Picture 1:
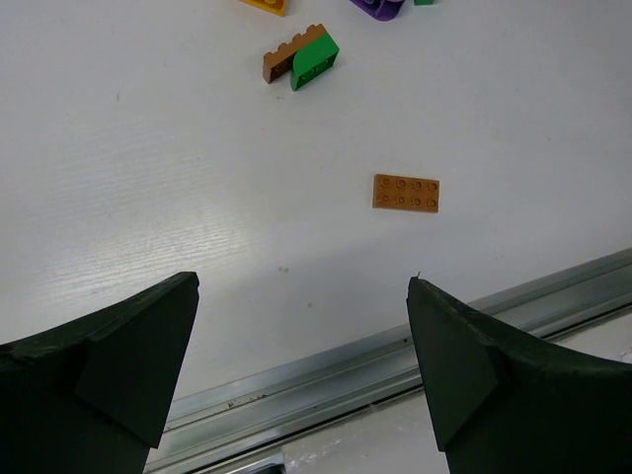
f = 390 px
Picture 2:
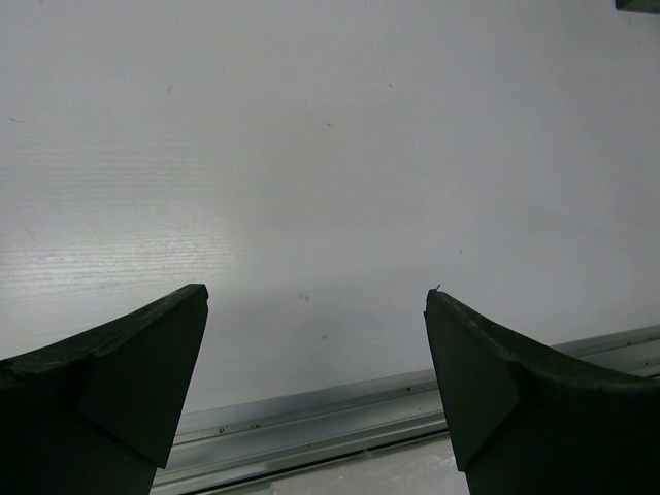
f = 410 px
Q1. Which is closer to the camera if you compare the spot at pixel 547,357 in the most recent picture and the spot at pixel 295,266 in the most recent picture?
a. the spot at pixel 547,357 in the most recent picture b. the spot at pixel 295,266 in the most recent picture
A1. a. the spot at pixel 547,357 in the most recent picture

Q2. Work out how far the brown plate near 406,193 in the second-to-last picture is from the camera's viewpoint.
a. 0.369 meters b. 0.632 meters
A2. a. 0.369 meters

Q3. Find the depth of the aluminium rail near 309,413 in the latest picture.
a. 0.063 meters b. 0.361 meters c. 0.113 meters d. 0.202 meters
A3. b. 0.361 meters

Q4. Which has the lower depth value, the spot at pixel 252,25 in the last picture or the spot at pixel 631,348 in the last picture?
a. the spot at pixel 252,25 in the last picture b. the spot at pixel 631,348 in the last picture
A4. a. the spot at pixel 252,25 in the last picture

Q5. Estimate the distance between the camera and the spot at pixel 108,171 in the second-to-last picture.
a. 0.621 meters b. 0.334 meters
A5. b. 0.334 meters

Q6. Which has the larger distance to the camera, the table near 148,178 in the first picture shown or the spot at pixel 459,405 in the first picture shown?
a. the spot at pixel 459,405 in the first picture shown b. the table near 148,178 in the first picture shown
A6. b. the table near 148,178 in the first picture shown

